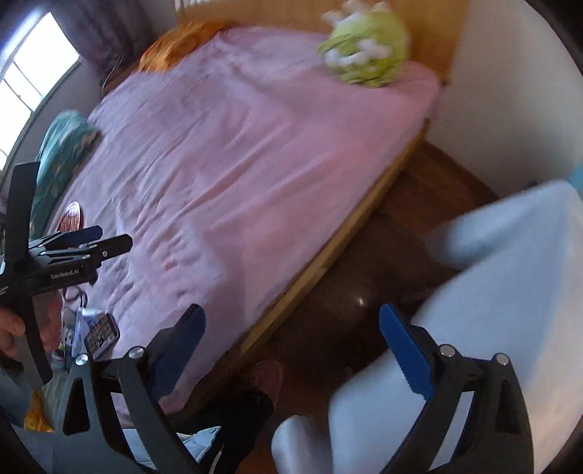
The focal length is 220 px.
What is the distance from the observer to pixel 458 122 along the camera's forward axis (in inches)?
26.74

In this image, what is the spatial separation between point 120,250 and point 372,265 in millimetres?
815

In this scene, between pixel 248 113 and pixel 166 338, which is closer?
pixel 166 338

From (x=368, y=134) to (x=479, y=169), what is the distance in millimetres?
922

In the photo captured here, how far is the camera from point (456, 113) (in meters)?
0.650

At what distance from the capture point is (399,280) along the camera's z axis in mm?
795

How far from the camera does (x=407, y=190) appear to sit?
90.3 cm

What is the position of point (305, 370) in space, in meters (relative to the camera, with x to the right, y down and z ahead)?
(0.040, 0.464, 0.720)

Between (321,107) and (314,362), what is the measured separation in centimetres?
77.8

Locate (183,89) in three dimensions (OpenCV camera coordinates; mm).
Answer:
(-271, -376, 404)

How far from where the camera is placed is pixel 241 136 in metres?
0.330

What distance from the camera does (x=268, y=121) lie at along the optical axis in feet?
1.141

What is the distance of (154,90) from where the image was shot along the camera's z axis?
0.411 meters

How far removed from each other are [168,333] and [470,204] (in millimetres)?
1246

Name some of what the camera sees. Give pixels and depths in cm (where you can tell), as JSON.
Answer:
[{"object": "dark wood floor", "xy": [368, 276], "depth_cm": 80.9}, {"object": "phone", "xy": [101, 333]}, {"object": "teal cushion", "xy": [61, 152]}]

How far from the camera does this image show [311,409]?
26.40 inches

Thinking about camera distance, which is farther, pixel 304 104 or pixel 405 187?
pixel 405 187

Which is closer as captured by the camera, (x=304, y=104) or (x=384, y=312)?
(x=384, y=312)
